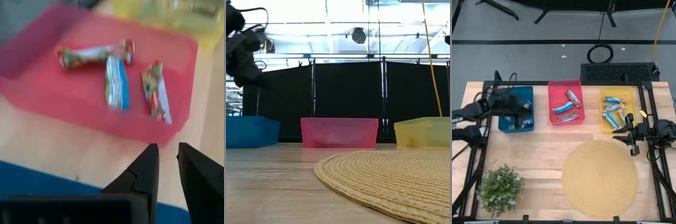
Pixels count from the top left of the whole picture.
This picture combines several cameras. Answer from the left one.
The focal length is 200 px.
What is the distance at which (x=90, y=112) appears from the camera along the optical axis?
247mm

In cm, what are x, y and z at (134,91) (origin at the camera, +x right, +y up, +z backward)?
(3.9, 3.5, -33.5)

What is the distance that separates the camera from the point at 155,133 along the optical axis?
23.9 cm

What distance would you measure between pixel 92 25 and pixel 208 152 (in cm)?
28.2

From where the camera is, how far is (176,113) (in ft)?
0.980

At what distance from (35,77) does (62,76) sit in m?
0.038

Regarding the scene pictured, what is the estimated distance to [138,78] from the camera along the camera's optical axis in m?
0.354

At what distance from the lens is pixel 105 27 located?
0.355m

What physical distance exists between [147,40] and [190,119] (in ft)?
0.507

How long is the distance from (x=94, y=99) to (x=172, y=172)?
0.512 ft

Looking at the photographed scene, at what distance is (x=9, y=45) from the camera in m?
0.301

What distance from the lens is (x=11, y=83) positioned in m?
0.253

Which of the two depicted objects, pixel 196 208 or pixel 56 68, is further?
pixel 56 68

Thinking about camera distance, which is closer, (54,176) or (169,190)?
(54,176)

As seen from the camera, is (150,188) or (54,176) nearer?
(150,188)

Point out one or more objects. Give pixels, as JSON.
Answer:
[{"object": "red bin", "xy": [72, 93]}]

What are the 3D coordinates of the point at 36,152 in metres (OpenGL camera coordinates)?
(-0.089, -0.049, -0.262)

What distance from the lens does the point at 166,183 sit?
0.235 m
